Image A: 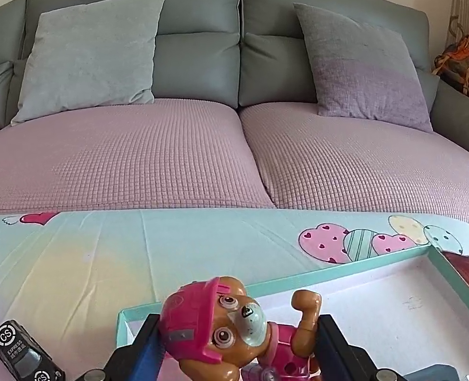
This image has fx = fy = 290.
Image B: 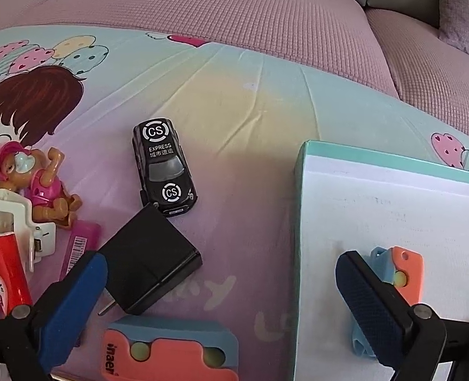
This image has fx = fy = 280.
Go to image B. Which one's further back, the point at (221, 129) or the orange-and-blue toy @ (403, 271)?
The point at (221, 129)
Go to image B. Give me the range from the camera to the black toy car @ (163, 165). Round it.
16 cm
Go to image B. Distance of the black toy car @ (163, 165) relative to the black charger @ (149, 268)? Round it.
6 cm
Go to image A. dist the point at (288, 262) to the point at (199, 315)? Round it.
18 cm
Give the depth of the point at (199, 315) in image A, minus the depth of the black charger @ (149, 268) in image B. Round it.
-4 cm
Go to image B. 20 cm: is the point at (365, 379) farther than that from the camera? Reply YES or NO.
NO
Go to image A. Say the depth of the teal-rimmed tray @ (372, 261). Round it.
22 cm
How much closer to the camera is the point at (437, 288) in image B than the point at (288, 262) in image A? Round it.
10 cm
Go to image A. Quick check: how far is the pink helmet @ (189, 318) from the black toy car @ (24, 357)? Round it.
15 cm
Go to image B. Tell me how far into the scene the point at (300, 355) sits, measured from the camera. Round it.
13 cm
